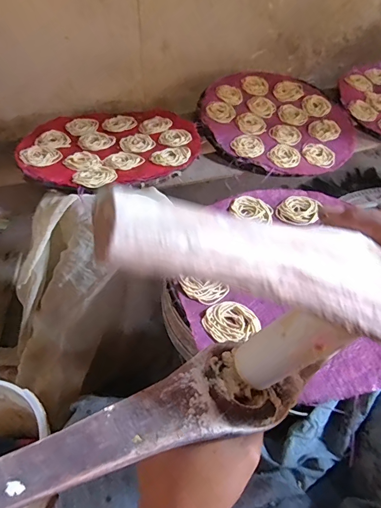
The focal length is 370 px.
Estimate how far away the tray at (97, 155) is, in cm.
74.2
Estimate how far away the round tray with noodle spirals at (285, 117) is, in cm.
86.9
